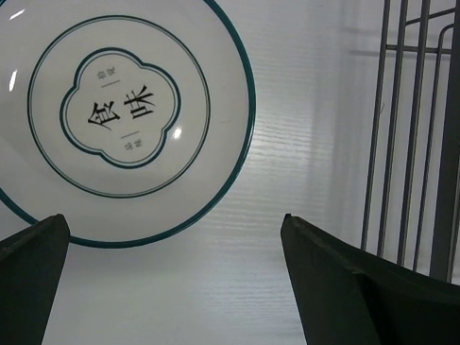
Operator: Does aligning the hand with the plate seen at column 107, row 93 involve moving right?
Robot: Nope
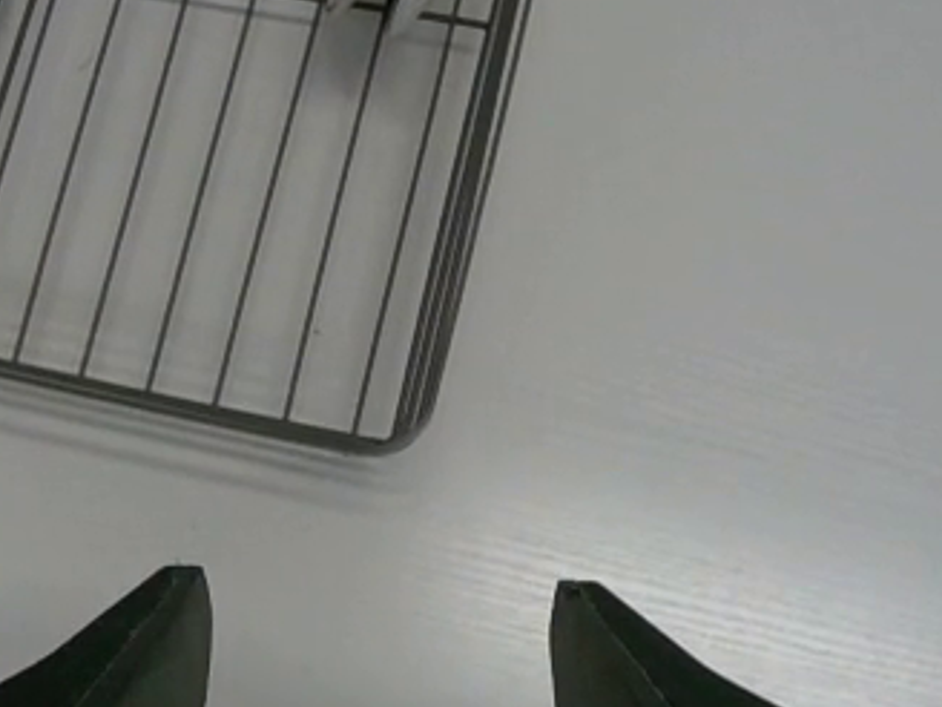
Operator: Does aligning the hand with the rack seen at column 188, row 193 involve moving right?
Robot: Nope
